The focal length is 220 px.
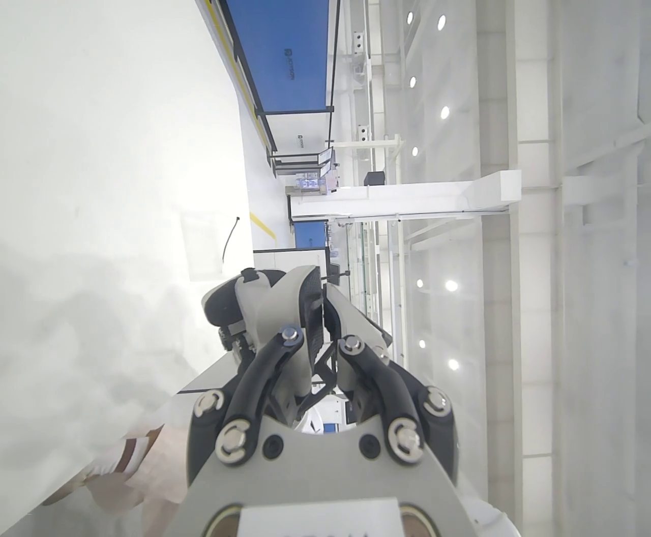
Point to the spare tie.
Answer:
(229, 240)

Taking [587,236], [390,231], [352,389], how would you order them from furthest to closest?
[390,231], [587,236], [352,389]

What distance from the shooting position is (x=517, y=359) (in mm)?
2741

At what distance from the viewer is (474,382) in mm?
3276

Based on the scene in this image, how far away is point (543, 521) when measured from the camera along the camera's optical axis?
2726mm

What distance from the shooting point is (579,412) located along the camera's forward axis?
241.1cm

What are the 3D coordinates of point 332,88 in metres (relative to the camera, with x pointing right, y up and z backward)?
(0.110, 1.696, -2.050)

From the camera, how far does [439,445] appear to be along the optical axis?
0.062 metres

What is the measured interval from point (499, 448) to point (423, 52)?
6181 millimetres

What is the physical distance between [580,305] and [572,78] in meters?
2.527

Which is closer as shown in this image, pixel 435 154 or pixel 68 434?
pixel 68 434

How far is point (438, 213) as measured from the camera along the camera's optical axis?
119.99 inches

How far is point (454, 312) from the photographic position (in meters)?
3.539

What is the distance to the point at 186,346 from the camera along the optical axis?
0.282 m

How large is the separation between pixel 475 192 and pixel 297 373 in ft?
11.967

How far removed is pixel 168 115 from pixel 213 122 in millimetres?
144

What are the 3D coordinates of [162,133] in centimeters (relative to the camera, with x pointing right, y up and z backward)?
(-18.2, 16.3, -26.1)

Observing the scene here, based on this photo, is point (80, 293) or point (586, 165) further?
point (586, 165)
